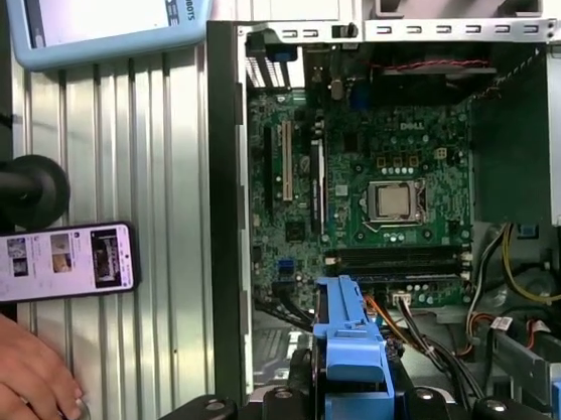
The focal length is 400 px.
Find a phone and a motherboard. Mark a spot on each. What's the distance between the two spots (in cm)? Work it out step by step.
Phone: at (88, 260), depth ~ 43.9 cm
Motherboard: at (361, 192), depth ~ 44.2 cm
Offset in the image plane ~ 31.1 cm
Depth offset = 44.2 - 43.9 = 0.3 cm
Distance = sqrt(offset in the image plane**2 + depth offset**2) = sqrt(31.1**2 + 0.3**2) = 31.1 cm
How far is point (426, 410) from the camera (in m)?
0.11
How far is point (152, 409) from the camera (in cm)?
45.4
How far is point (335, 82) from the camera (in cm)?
41.3
